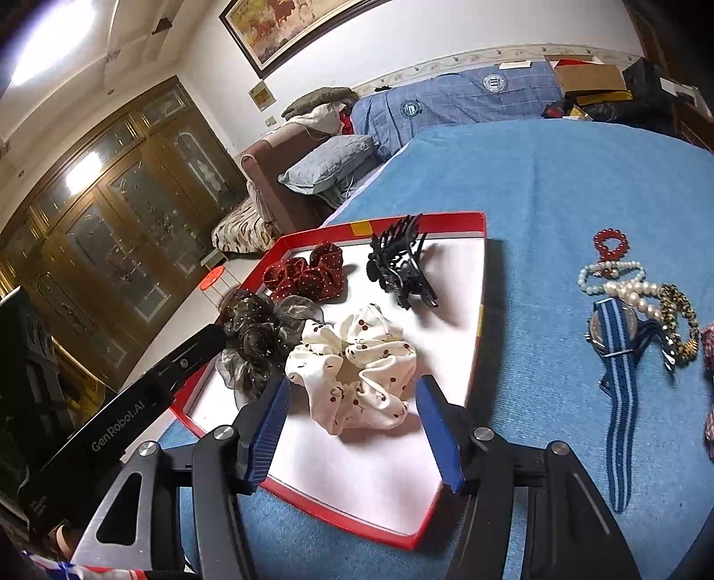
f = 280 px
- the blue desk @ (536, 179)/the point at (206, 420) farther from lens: The blue desk @ (536, 179).
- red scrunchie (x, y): (308, 275)
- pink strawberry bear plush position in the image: Not found.
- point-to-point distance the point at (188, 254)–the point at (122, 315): 44.7 inches.
